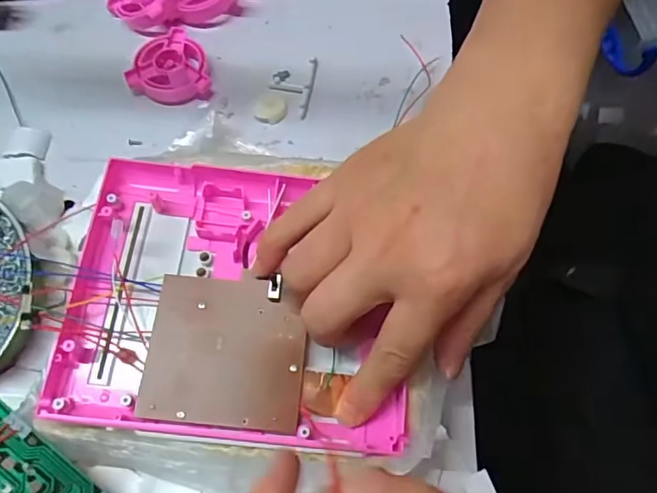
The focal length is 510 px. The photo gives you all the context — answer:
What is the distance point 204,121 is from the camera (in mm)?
320

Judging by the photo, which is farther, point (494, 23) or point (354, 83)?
point (354, 83)

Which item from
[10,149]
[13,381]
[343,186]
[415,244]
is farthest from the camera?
[10,149]

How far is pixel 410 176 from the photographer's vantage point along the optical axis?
0.675 feet

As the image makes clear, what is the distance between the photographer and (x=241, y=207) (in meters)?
0.278

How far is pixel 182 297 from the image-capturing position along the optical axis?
0.251 metres

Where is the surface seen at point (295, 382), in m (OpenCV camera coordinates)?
(-0.015, 0.064, 0.240)

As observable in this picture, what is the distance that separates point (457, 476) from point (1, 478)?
8.29 inches

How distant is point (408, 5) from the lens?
38.5cm

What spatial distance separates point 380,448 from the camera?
0.771ft

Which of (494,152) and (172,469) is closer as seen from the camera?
(494,152)

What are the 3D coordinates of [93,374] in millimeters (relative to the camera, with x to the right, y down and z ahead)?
(-110, 60, 240)

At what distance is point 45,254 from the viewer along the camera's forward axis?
0.965 feet

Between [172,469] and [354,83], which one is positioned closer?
[172,469]

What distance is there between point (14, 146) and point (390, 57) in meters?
0.257

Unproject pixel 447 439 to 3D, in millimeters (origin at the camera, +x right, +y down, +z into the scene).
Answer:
(62, 100, 264)

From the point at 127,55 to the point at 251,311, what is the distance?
224 mm

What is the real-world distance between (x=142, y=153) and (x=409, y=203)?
0.204 m

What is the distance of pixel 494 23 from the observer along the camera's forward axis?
0.230 metres

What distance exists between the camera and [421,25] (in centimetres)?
38.0

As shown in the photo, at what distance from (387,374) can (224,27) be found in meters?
0.283

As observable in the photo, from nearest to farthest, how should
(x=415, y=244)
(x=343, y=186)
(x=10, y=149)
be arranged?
(x=415, y=244) → (x=343, y=186) → (x=10, y=149)

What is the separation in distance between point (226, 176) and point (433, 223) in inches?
4.93
